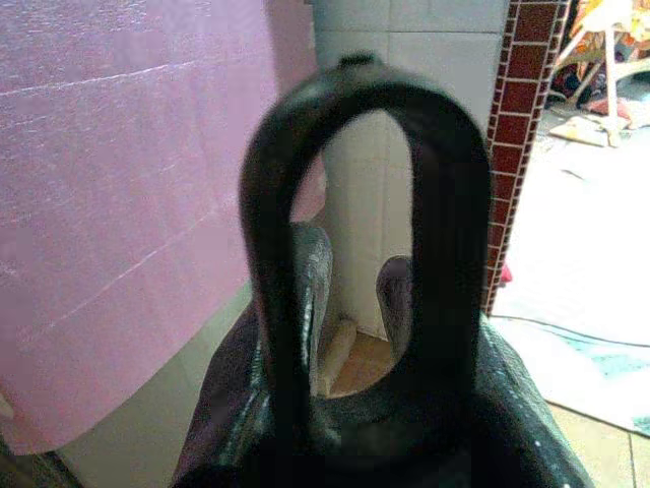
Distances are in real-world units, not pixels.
Distance, the spot at pixel <107, 329> to the spot at pixel <497, 157>?
Answer: approximately 63.6 cm
Depth of the spot at pixel <502, 319> from the viewer?
Answer: approximately 110.1 cm
I need to know which is nearer the camera, the spot at pixel <107, 329> or the spot at pixel <576, 337>.
Answer: the spot at pixel <107, 329>
What's the camera depth reading for the spot at pixel <70, 214>?
Answer: approximately 35.2 cm
Say the depth of the spot at pixel <497, 157>.
Answer: approximately 70.8 cm
Is the spot at pixel <195, 271> at less than 25 cm from the camera?
Answer: no
How far does the camera sit from the spot at pixel <228, 253>?
Answer: approximately 54.9 cm
